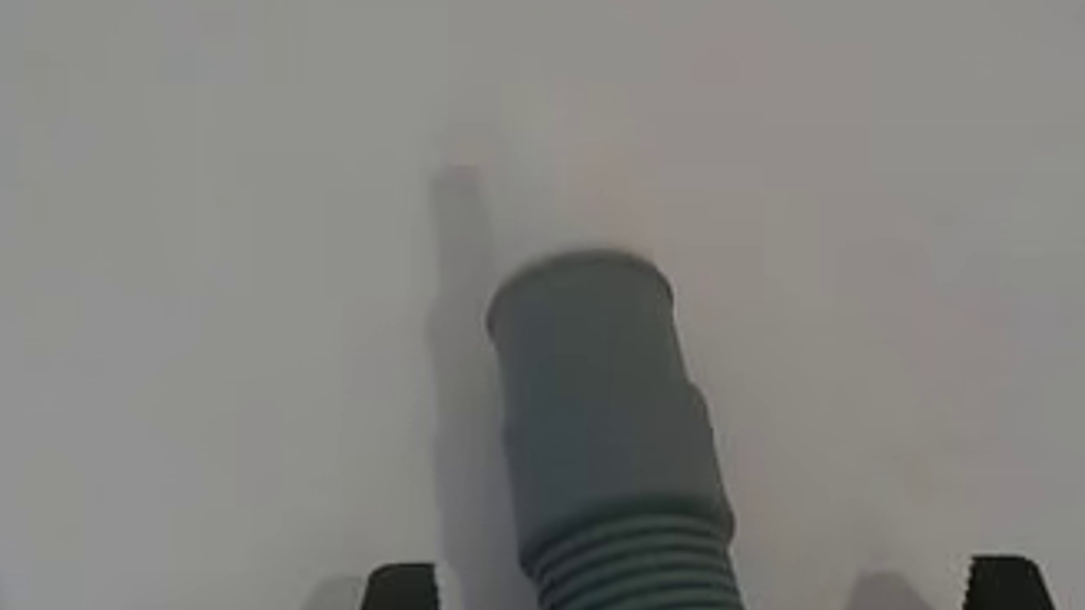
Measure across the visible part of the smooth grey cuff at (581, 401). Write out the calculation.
Physical size ≈ 2.2 cm
Opposite edges: (504, 414), (691, 384)
Size in pixels = √((691 - 504)² + (414 - 384)²) = 189 px
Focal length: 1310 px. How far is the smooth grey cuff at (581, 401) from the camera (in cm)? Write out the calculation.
Depth = focal length × physical size / size in pixels = 1310 × 2.2 / 189 = 15.2 cm
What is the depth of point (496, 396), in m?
0.161
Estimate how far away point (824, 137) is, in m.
0.187
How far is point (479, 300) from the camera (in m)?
0.167
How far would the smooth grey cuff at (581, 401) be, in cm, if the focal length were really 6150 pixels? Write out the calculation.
Depth = focal length × physical size / size in pixels = 6150 × 2.2 / 189 = 71.6 cm
